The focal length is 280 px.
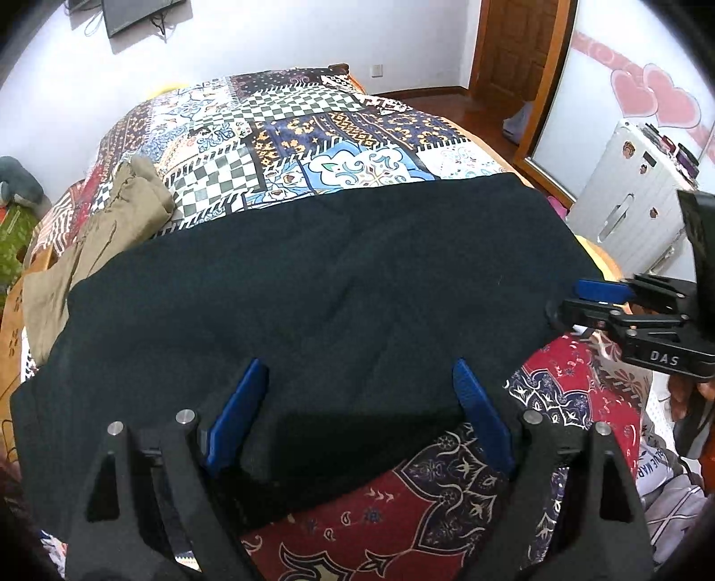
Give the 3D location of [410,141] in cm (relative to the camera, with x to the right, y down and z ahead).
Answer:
(6.3, -18.2, 30.0)

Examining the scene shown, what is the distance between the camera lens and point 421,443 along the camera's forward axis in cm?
9.1

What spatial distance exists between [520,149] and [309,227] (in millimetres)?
1379

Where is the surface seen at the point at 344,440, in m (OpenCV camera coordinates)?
(-0.006, 0.059, 0.096)

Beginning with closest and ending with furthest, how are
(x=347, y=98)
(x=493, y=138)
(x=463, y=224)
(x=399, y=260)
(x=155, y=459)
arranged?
1. (x=155, y=459)
2. (x=399, y=260)
3. (x=463, y=224)
4. (x=347, y=98)
5. (x=493, y=138)

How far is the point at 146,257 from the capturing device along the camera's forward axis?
0.160m

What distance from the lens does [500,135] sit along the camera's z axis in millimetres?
1376

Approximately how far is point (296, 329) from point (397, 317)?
0.174 feet

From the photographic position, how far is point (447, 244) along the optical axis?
186 millimetres

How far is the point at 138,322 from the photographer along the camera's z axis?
134 millimetres

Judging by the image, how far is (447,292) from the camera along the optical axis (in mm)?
160

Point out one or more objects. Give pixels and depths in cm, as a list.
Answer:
- patchwork bedspread [312, 133]: 28.0 cm
- black pants [322, 286]: 15.5 cm

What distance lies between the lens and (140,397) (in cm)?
10.7

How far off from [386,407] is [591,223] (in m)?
1.012

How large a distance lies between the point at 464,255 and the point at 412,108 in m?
0.340

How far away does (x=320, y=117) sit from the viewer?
0.339m

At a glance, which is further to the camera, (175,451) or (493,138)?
(493,138)

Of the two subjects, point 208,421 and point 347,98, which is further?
point 347,98
